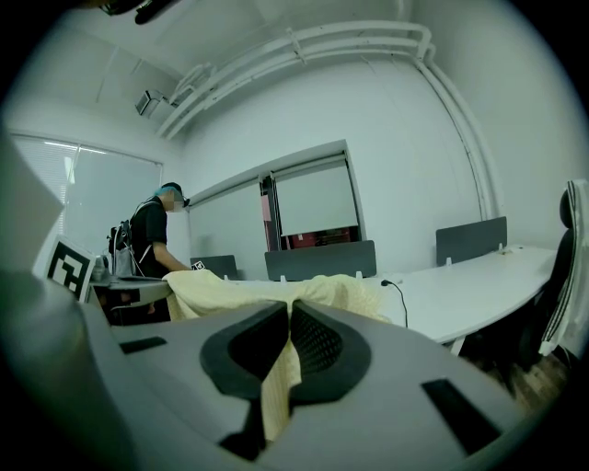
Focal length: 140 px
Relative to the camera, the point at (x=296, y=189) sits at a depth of 1.248 m.
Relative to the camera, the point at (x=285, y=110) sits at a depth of 1.069 m.
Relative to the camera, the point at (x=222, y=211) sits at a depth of 1.484 m.
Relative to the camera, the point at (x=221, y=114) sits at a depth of 1.361 m.
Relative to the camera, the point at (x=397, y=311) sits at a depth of 0.421 m.
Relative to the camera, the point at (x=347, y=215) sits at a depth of 1.116 m.
